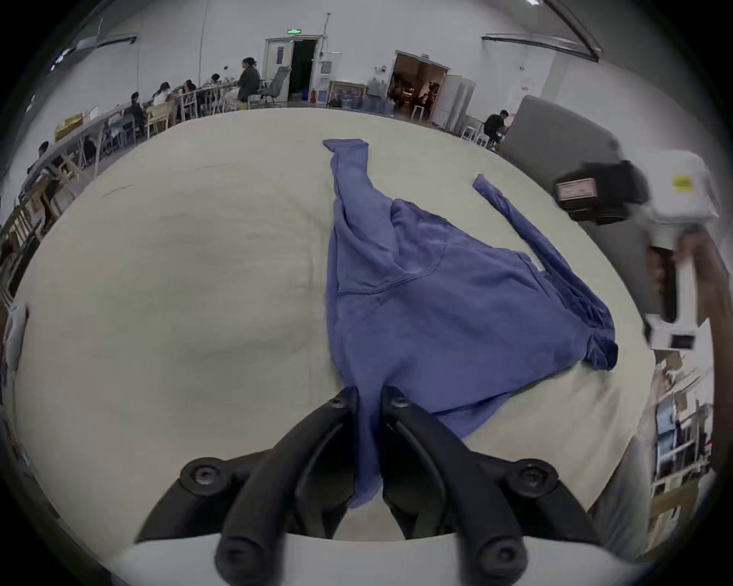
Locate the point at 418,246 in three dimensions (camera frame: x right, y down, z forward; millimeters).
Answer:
(55, -50, 221)

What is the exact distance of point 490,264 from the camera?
21.5 centimetres

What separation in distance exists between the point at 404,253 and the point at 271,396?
0.569 ft

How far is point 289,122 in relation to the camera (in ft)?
1.788

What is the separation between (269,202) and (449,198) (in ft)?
0.950

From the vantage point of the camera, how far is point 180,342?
0.118 metres

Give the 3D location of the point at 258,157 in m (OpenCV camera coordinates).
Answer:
(-0.202, -0.253, 0.321)

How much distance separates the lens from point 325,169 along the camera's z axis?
316 mm

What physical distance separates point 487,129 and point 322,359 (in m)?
5.796

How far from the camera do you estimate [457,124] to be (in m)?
4.647

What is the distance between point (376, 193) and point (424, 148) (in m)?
0.445

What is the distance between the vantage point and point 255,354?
0.428 ft

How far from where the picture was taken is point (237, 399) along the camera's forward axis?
110 millimetres

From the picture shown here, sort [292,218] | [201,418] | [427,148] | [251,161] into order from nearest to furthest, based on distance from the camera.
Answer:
[201,418], [292,218], [251,161], [427,148]

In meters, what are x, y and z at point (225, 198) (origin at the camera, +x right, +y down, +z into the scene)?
(-0.184, -0.124, 0.228)

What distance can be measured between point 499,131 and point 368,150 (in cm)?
552.0

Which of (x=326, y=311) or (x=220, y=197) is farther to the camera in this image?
(x=220, y=197)

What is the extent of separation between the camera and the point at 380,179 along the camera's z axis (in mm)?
328

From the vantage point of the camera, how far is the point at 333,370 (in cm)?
13.9

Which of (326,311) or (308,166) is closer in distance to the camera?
(326,311)

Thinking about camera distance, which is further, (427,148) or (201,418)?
(427,148)

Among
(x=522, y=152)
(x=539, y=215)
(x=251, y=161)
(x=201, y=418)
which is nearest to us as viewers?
(x=201, y=418)

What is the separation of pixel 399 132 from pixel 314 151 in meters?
0.472
